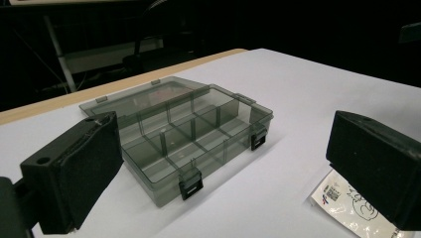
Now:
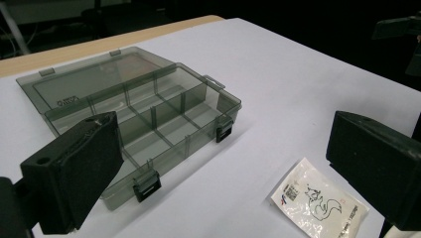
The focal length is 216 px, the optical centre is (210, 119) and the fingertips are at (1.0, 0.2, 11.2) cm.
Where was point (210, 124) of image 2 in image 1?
[244, 131]
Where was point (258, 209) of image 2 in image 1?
[300, 209]
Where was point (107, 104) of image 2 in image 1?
[152, 121]
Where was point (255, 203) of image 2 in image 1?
[296, 204]
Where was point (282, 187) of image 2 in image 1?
[322, 187]
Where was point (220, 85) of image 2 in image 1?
[252, 101]
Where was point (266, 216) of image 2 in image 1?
[309, 216]
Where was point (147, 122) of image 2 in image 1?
[187, 135]
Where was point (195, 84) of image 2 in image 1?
[228, 100]
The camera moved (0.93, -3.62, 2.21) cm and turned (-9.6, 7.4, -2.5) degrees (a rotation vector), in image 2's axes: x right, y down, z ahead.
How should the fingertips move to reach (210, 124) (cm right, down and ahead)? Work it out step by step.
Same point in image 1: (244, 131)
Lens distortion: small
Without the rotation = (244, 131) rotated by (9.6, -7.4, 2.5) degrees = (216, 96)
Disparity in y = 96 - 124 = -28 px
Pixels from centre = 96 - 119 = -23 px
Depth = (focal length * move down - pixels from centre * move ahead) / disparity = (216 * (-3.62) - (-23) * 2.21) / (-28) = (-781.92 - (-50.83)) / (-28) = -731.09 / (-28) = 26.1 cm
Right of the camera = (x - centre x) * depth / focal length = (210 - 210) * 26.1 / 216 = 0.0 cm
Down from the camera = (y - centre y) * depth / focal length = (124 - 119) * 26.1 / 216 = 0.6 cm
Offset = (right, down, depth) - fingertips = (0.0, 0.6, 26.1) - (1.0, 0.2, 11.2) = (-1.0, 0.4, 14.9) cm
Between the fingers? no
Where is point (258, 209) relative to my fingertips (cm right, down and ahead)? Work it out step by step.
Same point in image 1: (300, 209)
Lens distortion: small
Without the rotation = (300, 209) rotated by (9.6, -7.4, 2.5) degrees = (262, 169)
Disparity in y = 169 - 209 = -40 px
Pixels from centre = 169 - 119 = 50 px
Depth = (focal length * move down - pixels from centre * move ahead) / disparity = (216 * (-3.62) - 50 * 2.21) / (-40) = (-781.92 - 110.5) / (-40) = -892.42 / (-40) = 22.3 cm
Right of the camera = (x - centre x) * depth / focal length = (258 - 210) * 22.3 / 216 = 5.0 cm
Down from the camera = (y - centre y) * depth / focal length = (209 - 119) * 22.3 / 216 = 9.3 cm
Offset = (right, down, depth) - fingertips = (5.0, 9.3, 22.3) - (1.0, 0.2, 11.2) = (4.0, 9.1, 11.1) cm
Between the fingers? no
